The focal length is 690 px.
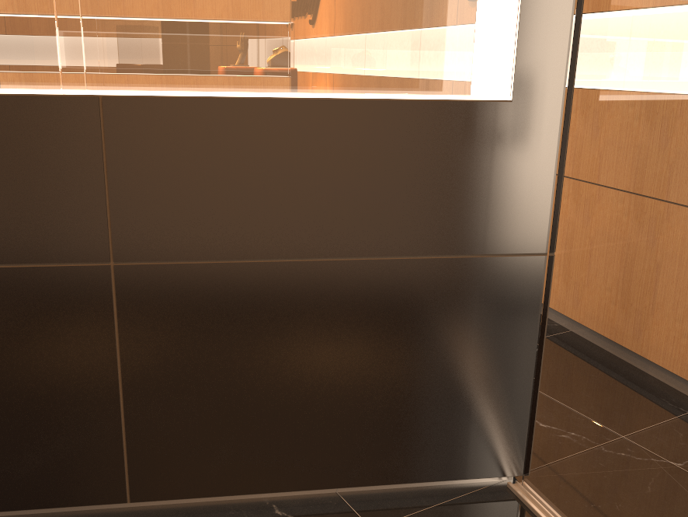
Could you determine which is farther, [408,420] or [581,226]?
[408,420]

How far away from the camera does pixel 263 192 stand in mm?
2188

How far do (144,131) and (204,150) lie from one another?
0.61ft

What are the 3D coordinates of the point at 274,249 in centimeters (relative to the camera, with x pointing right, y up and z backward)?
(-23, 3, -225)

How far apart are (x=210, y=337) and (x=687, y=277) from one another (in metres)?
1.44

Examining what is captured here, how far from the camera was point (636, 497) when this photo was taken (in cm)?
208

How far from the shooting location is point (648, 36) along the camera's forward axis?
75.3 inches

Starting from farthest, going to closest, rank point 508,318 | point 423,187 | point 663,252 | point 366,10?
point 508,318 > point 423,187 > point 366,10 > point 663,252

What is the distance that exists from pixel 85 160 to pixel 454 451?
1.64 m

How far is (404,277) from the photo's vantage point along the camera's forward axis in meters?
2.35

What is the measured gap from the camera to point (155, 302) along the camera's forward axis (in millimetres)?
2227

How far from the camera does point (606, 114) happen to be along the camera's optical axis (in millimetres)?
2086

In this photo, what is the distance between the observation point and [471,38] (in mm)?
2170

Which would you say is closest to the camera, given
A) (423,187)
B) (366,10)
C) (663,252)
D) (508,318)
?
(663,252)

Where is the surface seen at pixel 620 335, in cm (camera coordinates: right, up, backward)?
(83, -23, -210)

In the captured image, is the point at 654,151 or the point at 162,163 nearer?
the point at 654,151

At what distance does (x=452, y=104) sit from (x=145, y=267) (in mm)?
1111

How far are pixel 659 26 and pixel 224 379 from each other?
170 cm

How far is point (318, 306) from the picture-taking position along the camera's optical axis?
232cm

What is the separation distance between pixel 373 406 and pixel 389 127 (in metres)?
0.99

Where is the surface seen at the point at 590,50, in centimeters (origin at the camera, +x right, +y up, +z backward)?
(76, 64, -213)

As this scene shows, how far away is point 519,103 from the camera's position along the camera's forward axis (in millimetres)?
2247

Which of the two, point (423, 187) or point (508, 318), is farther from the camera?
point (508, 318)
